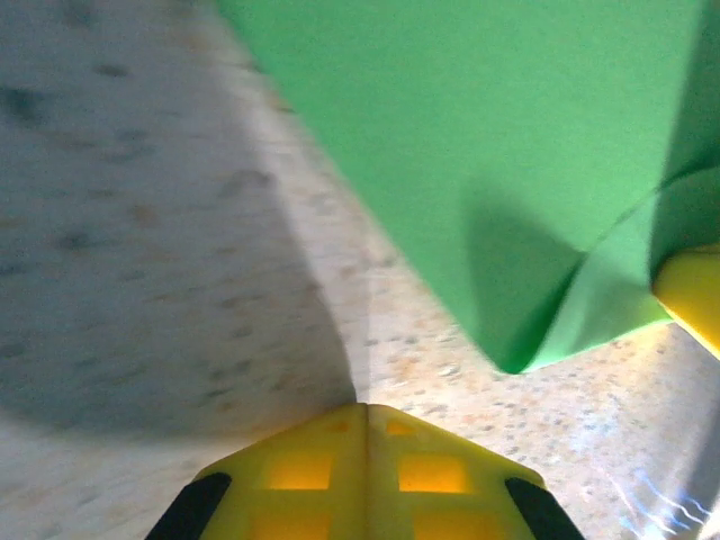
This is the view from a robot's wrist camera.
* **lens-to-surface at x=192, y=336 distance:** 6.8 cm
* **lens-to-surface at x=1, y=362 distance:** 5.6 cm
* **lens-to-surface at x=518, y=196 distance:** 9.3 cm
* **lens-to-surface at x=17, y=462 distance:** 6.1 cm
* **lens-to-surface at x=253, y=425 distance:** 8.0 cm
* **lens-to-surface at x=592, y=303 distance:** 12.3 cm
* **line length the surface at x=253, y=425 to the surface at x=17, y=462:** 3.5 cm
